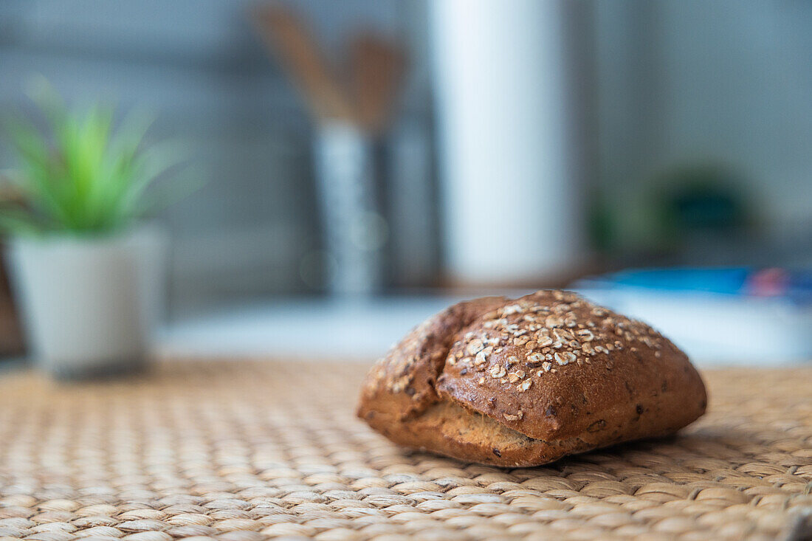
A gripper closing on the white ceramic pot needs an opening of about eight centimetres.
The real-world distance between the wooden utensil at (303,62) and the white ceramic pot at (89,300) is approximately forty-three centimetres.
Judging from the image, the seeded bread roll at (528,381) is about twelve centimetres long.
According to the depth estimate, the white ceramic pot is sixty-one centimetres from the camera.
